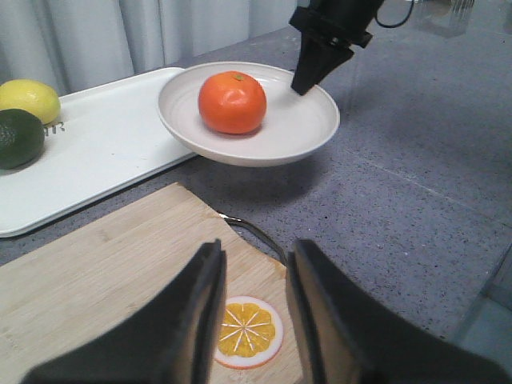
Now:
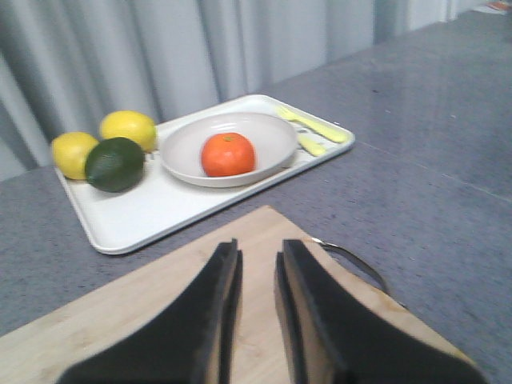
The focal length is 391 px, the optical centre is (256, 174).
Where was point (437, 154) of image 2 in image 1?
[342, 133]
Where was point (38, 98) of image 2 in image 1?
out of view
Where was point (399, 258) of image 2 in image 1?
[298, 230]
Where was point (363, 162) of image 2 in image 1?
hidden
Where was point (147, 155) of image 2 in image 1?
[49, 129]
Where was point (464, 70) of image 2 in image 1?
[374, 53]
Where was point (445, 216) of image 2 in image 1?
[342, 190]
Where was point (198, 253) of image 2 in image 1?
[99, 233]
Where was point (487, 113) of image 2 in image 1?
[390, 94]
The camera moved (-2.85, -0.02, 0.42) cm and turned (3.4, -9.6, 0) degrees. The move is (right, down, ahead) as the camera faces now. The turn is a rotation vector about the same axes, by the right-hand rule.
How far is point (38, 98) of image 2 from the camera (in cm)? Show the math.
In image 1: out of view, so can't triangulate
Depth by eye ≈ 60.7 cm
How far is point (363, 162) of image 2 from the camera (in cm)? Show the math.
In image 1: hidden, so can't triangulate
Depth by eye ≈ 52.7 cm
